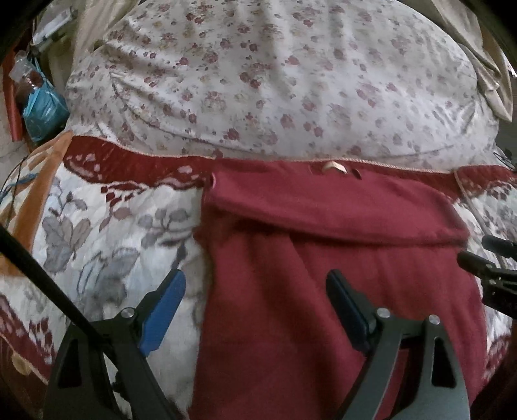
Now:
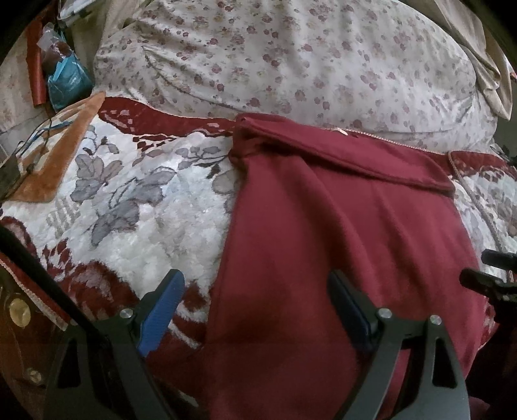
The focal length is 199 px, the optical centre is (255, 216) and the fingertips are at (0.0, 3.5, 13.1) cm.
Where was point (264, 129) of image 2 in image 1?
[237, 201]
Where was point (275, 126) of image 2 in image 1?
[254, 186]
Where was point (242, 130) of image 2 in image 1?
[208, 205]
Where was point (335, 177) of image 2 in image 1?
[331, 254]
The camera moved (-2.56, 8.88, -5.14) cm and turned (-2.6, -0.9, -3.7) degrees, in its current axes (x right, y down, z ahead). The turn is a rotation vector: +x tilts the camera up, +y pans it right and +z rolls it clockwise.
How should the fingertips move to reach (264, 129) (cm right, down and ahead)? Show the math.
Same point in image 1: (237, 201)
Lens distortion: too large to triangulate
Depth: about 23.6 cm
Right of the camera: about 1.1 cm
Down from the camera: about -11.2 cm
From the fingertips = (right, down, depth) - fingertips = (1.1, -11.2, 23.6) - (0.0, 3.5, 13.1) = (1.1, -14.7, 10.5) cm
Between the fingers? no
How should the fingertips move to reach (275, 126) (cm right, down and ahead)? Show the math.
Same point in image 1: (254, 186)
Lens distortion: too large to triangulate
Depth: about 25.9 cm
Right of the camera: about 2.7 cm
Down from the camera: about -12.7 cm
From the fingertips = (right, down, depth) - fingertips = (2.7, -12.7, 25.9) - (0.0, 3.5, 13.1) = (2.7, -16.2, 12.8) cm
Between the fingers? no
